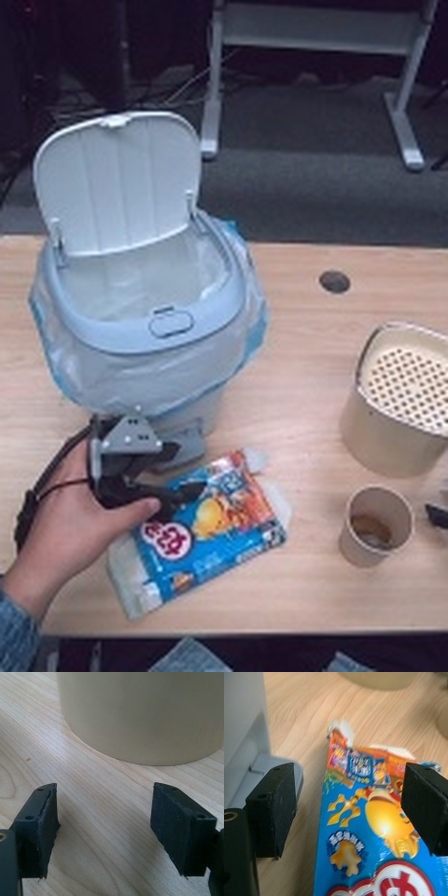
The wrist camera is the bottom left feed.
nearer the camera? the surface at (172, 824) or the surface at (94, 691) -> the surface at (172, 824)
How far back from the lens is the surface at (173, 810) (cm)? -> 7.7 centimeters
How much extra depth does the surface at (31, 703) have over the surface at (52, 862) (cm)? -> 5.8 centimeters
